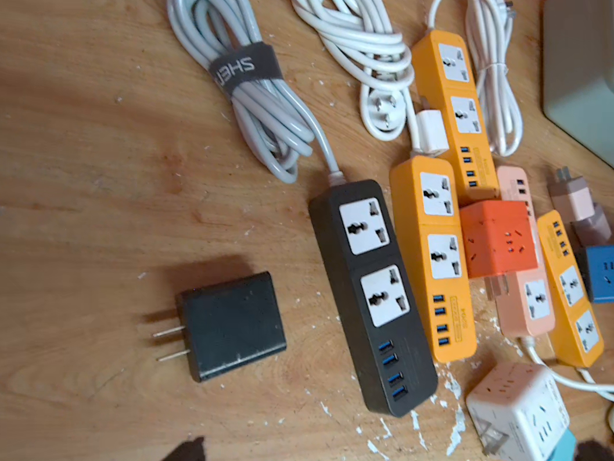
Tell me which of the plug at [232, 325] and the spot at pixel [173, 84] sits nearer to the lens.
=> The plug at [232, 325].
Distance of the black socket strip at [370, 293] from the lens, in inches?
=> I'd say 10.5 in.
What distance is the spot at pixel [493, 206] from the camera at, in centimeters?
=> Maybe 31.2 cm.
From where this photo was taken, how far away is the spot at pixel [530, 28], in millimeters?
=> 480 mm or so.
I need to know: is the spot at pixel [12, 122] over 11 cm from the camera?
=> yep
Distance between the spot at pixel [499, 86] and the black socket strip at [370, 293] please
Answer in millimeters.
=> The distance is about 253 mm.
